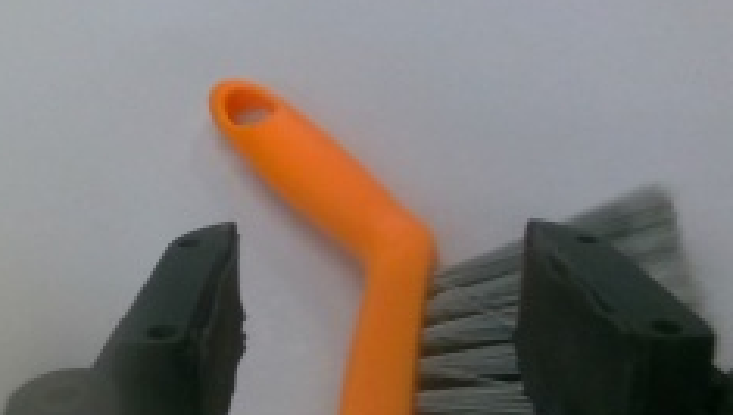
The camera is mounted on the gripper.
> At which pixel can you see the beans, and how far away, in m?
I'd need a view that shows the beans, and this one doesn't.
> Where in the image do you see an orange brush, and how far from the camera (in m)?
(369, 313), 0.171 m
